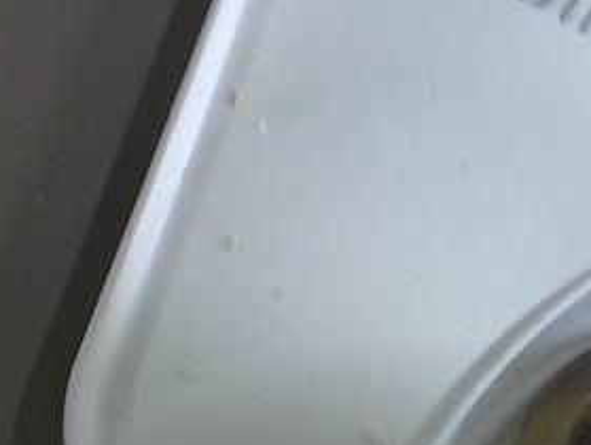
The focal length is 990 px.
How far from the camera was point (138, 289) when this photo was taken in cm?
22.2

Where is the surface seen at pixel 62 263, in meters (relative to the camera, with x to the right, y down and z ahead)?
(-0.052, 0.009, 0.218)

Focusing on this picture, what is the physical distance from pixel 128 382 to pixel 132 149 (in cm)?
5.5

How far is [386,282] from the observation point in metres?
0.25

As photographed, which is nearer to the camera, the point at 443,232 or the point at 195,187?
the point at 195,187

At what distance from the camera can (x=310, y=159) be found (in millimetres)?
248

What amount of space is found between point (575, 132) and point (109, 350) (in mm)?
145

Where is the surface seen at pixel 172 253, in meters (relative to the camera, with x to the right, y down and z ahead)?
(-0.029, 0.007, 0.228)

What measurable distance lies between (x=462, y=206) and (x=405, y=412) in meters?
0.06

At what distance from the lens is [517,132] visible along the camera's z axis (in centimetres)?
27.3

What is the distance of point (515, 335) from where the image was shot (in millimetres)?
169

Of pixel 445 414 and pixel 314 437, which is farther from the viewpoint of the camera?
pixel 314 437

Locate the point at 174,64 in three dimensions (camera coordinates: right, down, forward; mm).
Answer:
(-29, -38, 240)

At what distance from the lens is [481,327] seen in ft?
0.84

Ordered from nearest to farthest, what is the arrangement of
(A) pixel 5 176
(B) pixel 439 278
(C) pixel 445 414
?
(C) pixel 445 414
(A) pixel 5 176
(B) pixel 439 278

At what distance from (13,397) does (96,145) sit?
0.201 feet

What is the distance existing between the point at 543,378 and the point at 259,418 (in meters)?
0.08

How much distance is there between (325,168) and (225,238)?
3.3 centimetres

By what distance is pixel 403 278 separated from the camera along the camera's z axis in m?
0.25

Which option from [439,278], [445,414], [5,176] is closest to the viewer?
[445,414]

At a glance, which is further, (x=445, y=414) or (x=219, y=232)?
(x=219, y=232)

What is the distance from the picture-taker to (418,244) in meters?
0.25

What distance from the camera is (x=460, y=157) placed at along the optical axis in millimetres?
265
